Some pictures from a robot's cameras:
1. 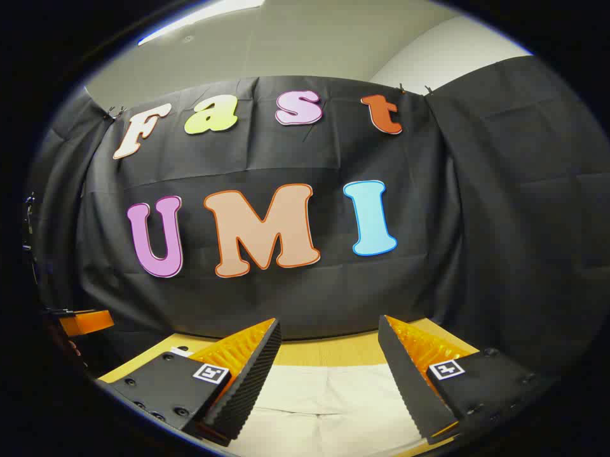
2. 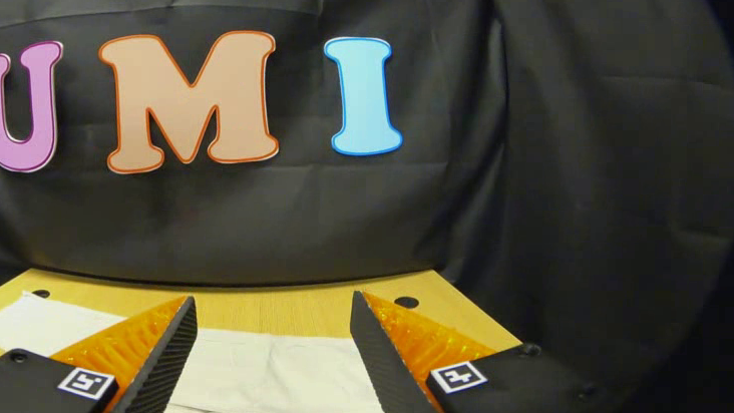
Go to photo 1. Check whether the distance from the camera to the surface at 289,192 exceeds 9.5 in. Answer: Yes
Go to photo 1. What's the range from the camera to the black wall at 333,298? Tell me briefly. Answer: About 23.2 in from the camera.
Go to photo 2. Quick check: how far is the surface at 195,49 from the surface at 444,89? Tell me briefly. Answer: I'd say 19.7 in.
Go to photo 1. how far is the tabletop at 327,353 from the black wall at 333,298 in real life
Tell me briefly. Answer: Approximately 8.1 in.
